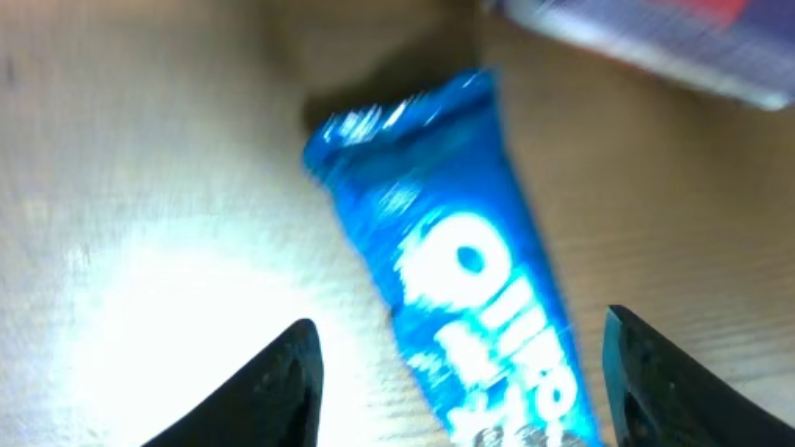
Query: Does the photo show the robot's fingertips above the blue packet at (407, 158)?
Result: no
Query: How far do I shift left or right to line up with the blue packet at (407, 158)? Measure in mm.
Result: 12 mm to the left
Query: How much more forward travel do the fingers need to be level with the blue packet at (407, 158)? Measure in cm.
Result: 5.5 cm
